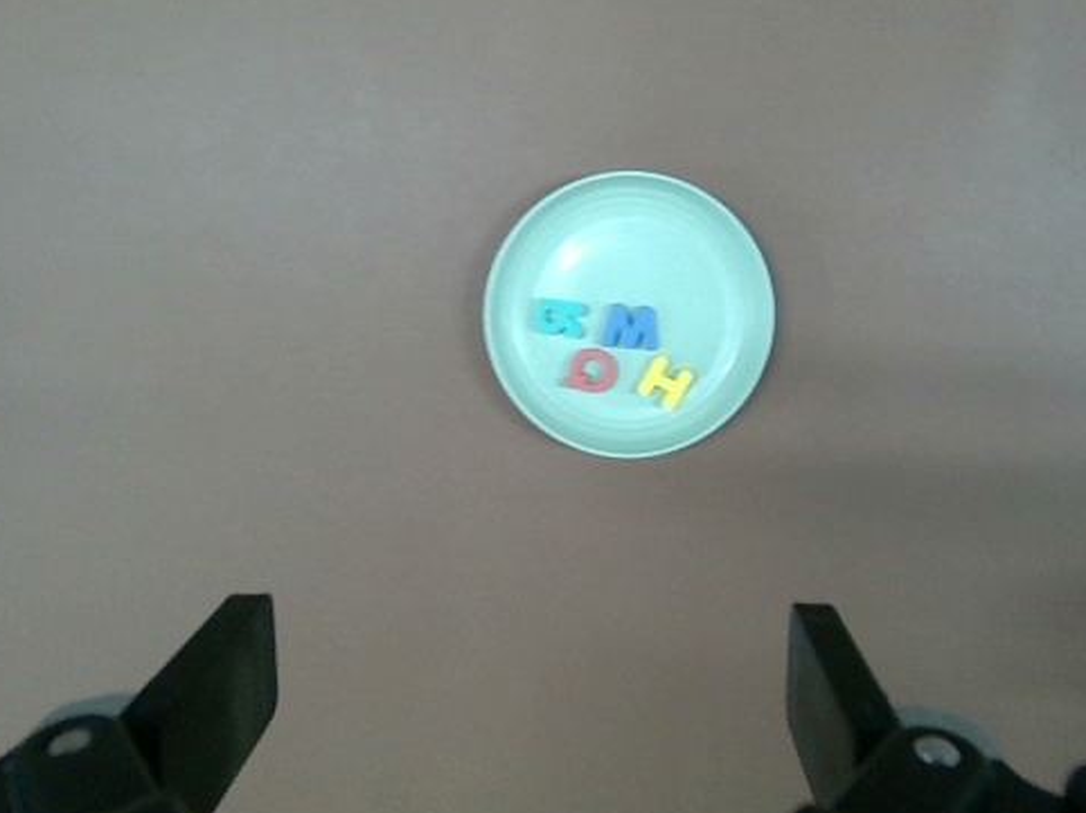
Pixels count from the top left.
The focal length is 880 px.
Q: In the real world, how wide is the mint green plate located at (x=631, y=208)?
A. 3.8 in B. 1.8 in C. 7.9 in
A: C. 7.9 in
Q: Give the depth of the brown table located at (x=134, y=104) relative to the camera.
A. 12.3 in B. 48.2 in C. 24.4 in D. 6.2 in
A: C. 24.4 in
Q: What distance is there between the mint green plate located at (x=631, y=208) and the brown table located at (x=134, y=104)?
A. 27.3 in B. 14.3 in
A: B. 14.3 in
